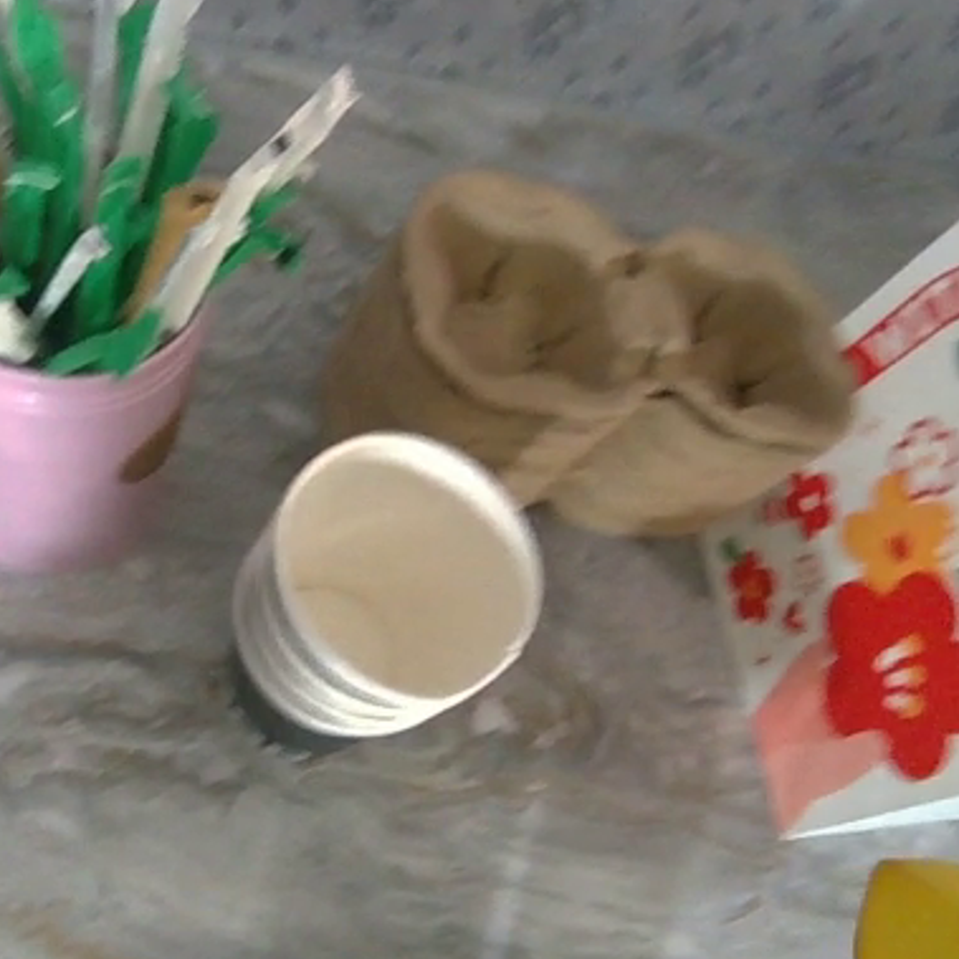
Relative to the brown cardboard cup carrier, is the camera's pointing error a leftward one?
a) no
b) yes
b
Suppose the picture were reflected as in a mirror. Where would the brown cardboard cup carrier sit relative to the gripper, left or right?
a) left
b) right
a
